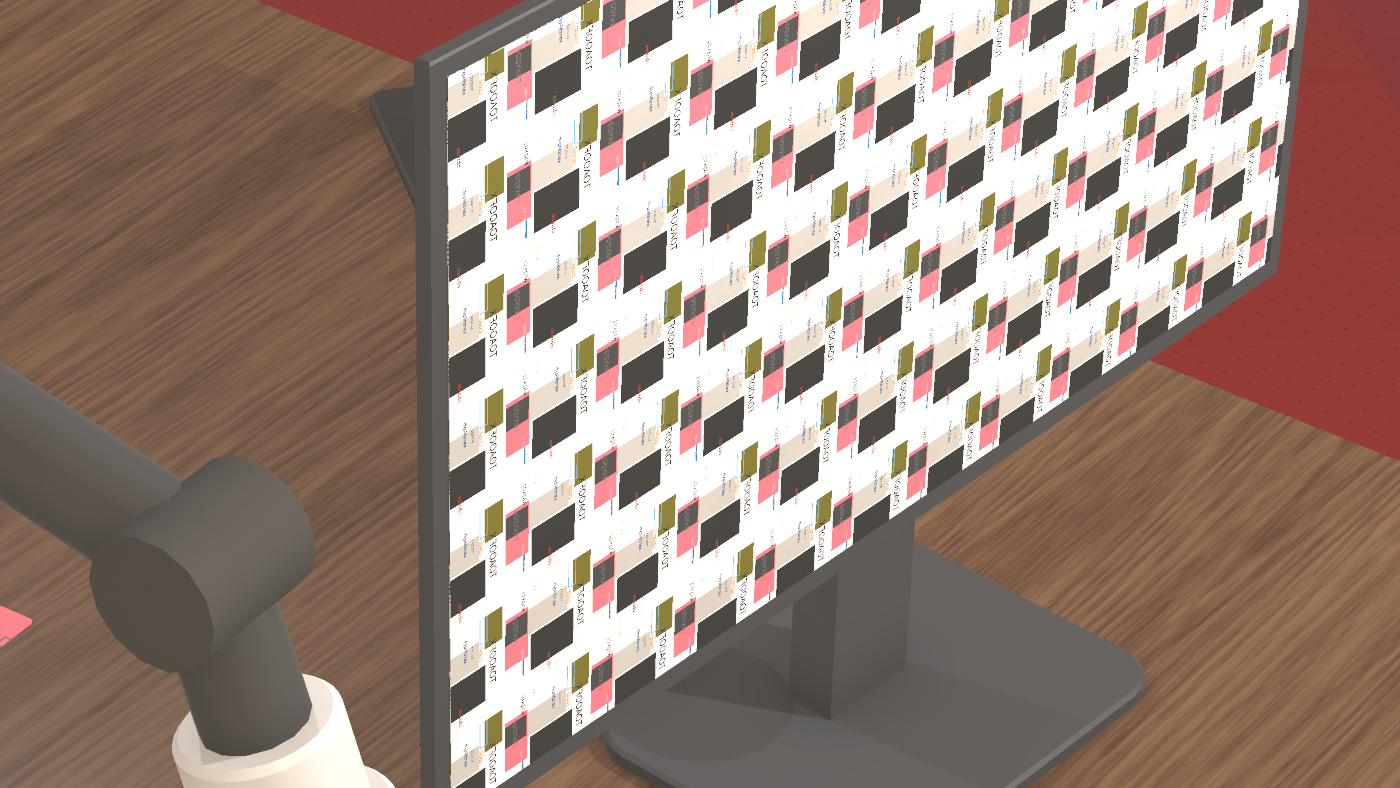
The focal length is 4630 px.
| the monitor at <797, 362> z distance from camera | 1.96 m |
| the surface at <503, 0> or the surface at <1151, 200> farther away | the surface at <503, 0> |
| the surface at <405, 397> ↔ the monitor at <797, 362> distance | 0.43 m |
